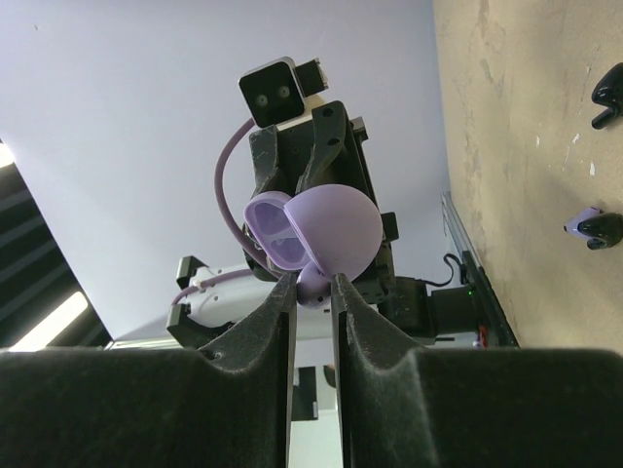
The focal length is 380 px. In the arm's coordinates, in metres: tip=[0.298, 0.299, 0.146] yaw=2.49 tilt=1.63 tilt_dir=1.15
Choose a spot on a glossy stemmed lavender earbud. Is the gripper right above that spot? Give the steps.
Glossy stemmed lavender earbud: pixel (600, 228)
Going straight down, the gripper lands at: (315, 279)
Gap right in the picture ≈ 0.051 m
Gap up in the picture ≈ -0.029 m (measured parallel to the ground, though from here the point appears above the landing spot)
Picture right, in the arm's axes = (cos(yaw), sin(yaw)) = (cos(2.49), sin(2.49)) = (-0.795, 0.606)
Picture up, in the arm's axes = (-sin(yaw), cos(yaw)) = (-0.606, -0.795)
Move = gap right · picture right + gap up · picture up = 0.051 · (-0.795, 0.606) + (-0.029) · (-0.606, -0.795) = (-0.023, 0.054) m
Target = tip + move = (0.298, 0.299) + (-0.023, 0.054) = (0.275, 0.353) m
Distance to move = √((-0.023)² + 0.054²) = 0.059 m
Lined up (within 0.02 m)? 0.059 ≥ 0.02, so no
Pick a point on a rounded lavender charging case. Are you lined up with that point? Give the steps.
Rounded lavender charging case: pixel (323, 233)
Going straight down, the gripper lands at: (315, 279)
Gap right in the picture ≈ -0.008 m (measured parallel to the ground, though from here the point appears right of the landing spot)
Gap up in the picture ≈ -0.015 m (measured parallel to the ground, though from here the point appears above the landing spot)
Picture right, in the arm's axes = (cos(yaw), sin(yaw)) = (cos(2.49), sin(2.49)) = (-0.795, 0.606)
Picture up, in the arm's axes = (-sin(yaw), cos(yaw)) = (-0.606, -0.795)
Move = gap right · picture right + gap up · picture up = -0.008 · (-0.795, 0.606) + (-0.015) · (-0.606, -0.795) = (0.015, 0.007) m
Target = tip + move = (0.298, 0.299) + (0.015, 0.007) = (0.313, 0.306) m
Distance to move = √(0.015² + 0.007²) = 0.017 m
Lined up (within 0.02 m)? 0.017 < 0.02, so yes
